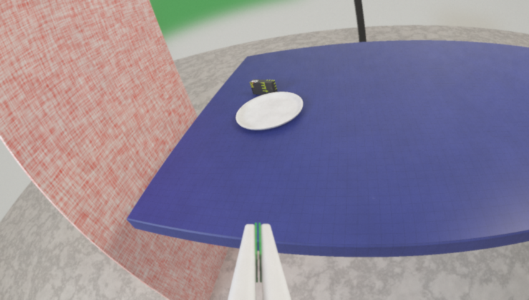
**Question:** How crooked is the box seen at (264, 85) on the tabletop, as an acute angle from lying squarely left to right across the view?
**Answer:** 33 deg.

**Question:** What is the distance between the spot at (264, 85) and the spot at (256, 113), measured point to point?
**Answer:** 3.3 inches.

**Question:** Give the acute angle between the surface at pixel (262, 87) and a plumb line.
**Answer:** 0 deg.

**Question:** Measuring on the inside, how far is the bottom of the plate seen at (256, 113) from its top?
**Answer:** 0.3 inches.

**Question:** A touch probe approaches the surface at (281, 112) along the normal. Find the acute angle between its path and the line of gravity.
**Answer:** 0 deg.

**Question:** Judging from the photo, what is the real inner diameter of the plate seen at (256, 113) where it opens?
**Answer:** 5.2 inches.

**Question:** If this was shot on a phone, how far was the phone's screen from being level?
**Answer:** 53 deg.

